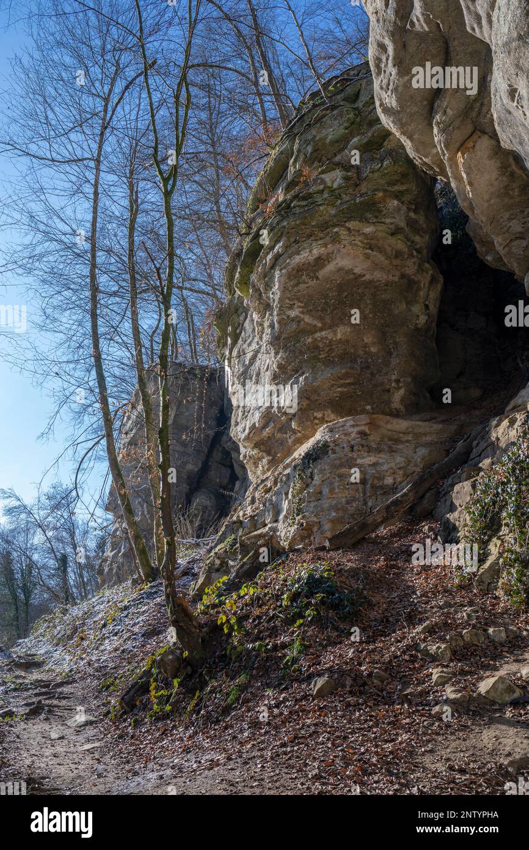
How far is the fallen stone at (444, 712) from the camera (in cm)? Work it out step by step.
Edges: (433, 707), (453, 718)
Actual span ≈ 17.3 cm
Apparent span = √((453 - 433)² + (718 - 707)²) = 23 px
Focal length ≈ 540 px
Depth = focal length · actual span / apparent span = 540 · 17.3 / 23 = 406.2 cm
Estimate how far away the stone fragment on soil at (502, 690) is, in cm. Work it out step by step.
Edges: (477, 691), (521, 691)
Actual span ≈ 34.1 cm
Apparent span = 521 - 477 = 44 px
Depth = focal length · actual span / apparent span = 540 · 34.1 / 44 = 418.5 cm
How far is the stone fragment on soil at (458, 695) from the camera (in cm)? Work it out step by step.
Edges: (445, 697), (469, 697)
Actual span ≈ 19.5 cm
Apparent span = 469 - 445 = 24 px
Depth = focal length · actual span / apparent span = 540 · 19.5 / 24 = 438.8 cm
